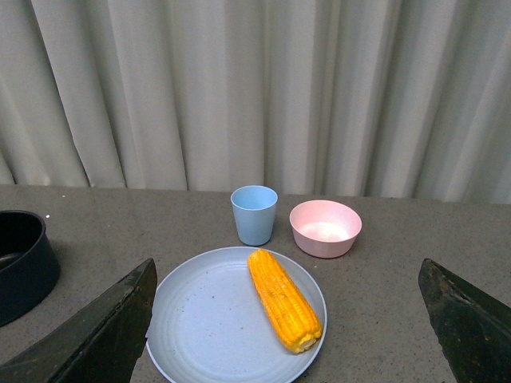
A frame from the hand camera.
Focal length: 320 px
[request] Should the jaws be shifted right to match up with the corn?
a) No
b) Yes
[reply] b
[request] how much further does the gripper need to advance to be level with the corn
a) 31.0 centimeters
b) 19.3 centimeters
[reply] b
